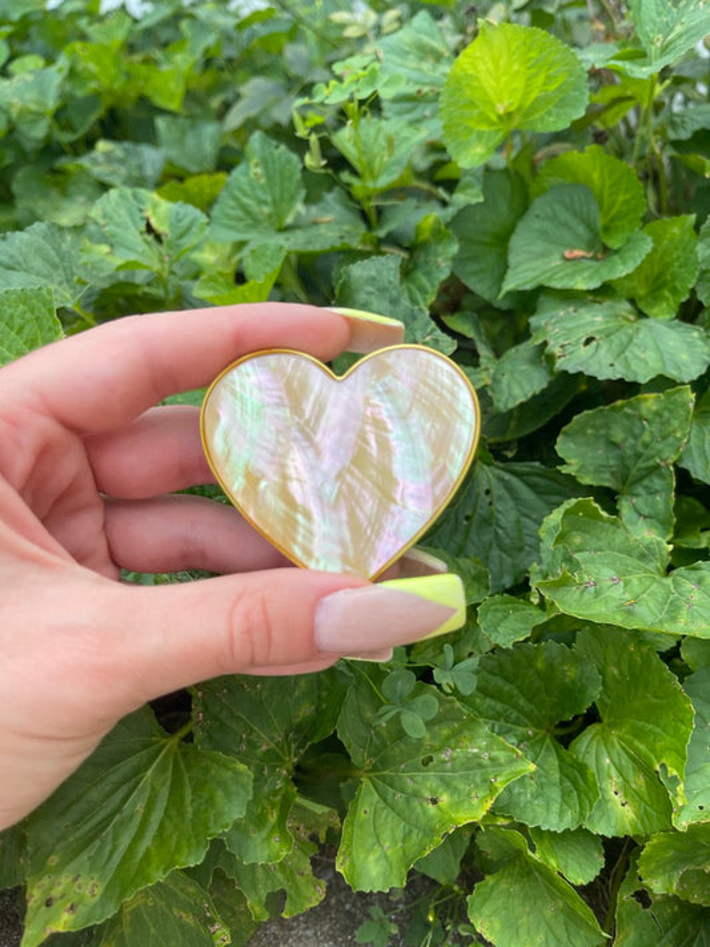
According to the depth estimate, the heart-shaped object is 282 millimetres from the camera.
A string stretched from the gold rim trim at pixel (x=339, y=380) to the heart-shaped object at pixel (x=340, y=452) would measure 16 millimetres.
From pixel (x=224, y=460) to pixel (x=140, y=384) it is 34 millimetres.
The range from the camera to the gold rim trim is 284 millimetres.
